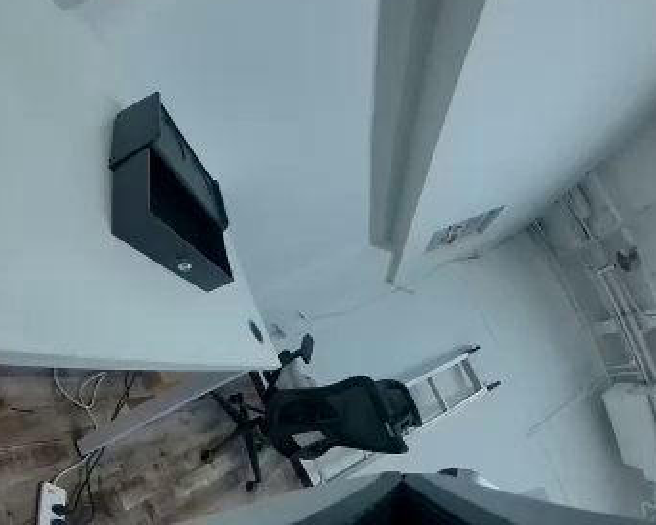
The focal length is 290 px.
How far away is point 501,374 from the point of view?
2016 millimetres

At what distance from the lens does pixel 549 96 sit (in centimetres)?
80.1

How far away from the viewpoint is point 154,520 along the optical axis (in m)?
0.72

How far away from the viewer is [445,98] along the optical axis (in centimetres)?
74.8

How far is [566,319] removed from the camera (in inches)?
83.34

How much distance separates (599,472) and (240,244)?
139.32 inches

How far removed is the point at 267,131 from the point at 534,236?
8.831 ft

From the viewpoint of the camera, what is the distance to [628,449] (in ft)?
4.51

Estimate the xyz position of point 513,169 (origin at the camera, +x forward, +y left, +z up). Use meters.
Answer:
(1.251, -0.867, 0.501)

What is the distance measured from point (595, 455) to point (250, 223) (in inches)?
133.85

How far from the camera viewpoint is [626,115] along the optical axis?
1.00 meters

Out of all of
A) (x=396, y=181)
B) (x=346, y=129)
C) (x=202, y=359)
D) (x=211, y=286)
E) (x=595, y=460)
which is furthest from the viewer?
(x=595, y=460)

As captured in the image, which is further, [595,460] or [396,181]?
[595,460]

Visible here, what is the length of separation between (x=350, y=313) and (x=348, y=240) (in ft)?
2.81

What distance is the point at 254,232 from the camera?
4.079ft

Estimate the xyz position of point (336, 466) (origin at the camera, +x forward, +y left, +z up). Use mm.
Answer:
(1876, -4, -1547)

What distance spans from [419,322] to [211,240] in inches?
79.04

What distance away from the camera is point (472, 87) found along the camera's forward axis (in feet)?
2.29

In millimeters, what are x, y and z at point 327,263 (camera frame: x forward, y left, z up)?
(1824, 7, -4)

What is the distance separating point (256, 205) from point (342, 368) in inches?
60.21

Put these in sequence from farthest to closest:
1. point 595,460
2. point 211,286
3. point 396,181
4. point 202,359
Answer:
point 595,460
point 396,181
point 211,286
point 202,359

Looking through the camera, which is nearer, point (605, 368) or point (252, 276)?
point (252, 276)
